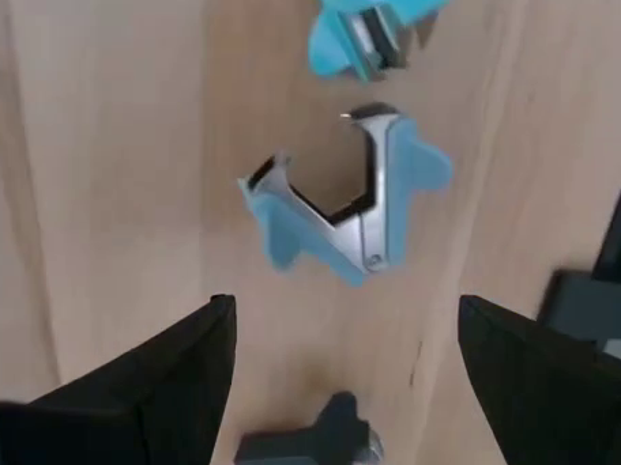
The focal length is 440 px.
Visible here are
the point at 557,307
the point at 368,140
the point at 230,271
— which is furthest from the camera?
the point at 557,307

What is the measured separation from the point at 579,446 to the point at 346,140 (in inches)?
3.83

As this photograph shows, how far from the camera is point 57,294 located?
134 mm

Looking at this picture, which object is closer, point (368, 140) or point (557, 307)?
point (368, 140)

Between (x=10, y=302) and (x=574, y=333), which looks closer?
(x=10, y=302)

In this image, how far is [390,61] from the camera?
0.122 meters

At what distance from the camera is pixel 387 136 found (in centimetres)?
11.1

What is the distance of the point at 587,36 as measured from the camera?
13.9 cm

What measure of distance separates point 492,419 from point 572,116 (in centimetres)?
10.9

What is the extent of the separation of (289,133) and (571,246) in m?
0.118

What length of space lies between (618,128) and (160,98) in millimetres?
153

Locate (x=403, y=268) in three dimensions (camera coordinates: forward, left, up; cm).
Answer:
(15.6, -3.3, -1.3)

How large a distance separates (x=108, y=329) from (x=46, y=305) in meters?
0.019

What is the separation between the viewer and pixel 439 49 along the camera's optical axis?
13.1 cm

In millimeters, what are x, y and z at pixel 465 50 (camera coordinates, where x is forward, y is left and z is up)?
(133, -46, 55)

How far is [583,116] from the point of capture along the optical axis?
0.149 metres

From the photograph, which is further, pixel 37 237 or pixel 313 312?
pixel 313 312

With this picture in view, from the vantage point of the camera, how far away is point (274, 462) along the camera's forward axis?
0.516ft

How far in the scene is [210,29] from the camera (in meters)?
0.117

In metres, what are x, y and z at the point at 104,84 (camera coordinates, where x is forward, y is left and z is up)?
(0.117, 0.055, 0.039)

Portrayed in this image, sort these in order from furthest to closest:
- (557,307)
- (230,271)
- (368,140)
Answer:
(557,307) > (230,271) > (368,140)

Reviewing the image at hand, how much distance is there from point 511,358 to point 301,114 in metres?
0.085

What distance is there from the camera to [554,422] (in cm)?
7.1
